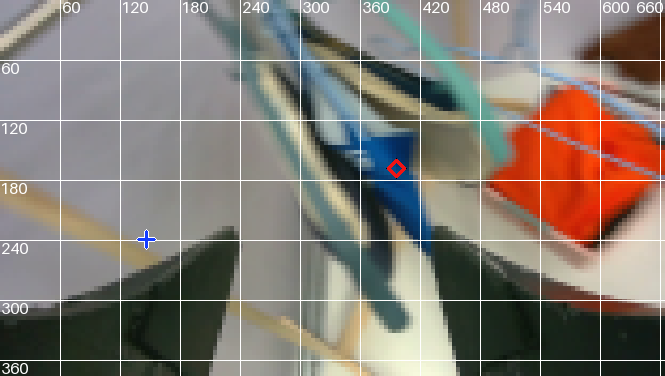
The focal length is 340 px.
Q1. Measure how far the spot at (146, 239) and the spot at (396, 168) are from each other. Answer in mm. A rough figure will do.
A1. 319

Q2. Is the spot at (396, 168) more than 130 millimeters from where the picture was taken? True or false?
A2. True.

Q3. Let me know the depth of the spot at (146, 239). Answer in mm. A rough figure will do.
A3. 393

